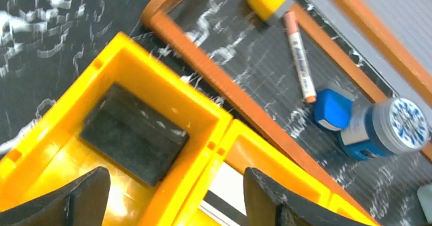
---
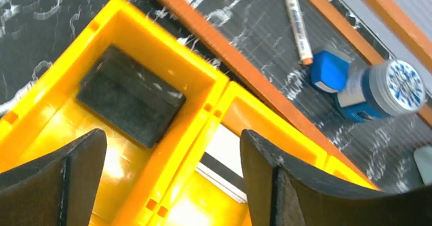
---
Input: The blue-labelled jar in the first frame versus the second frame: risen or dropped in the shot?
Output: dropped
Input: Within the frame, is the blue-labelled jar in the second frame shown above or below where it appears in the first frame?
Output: above
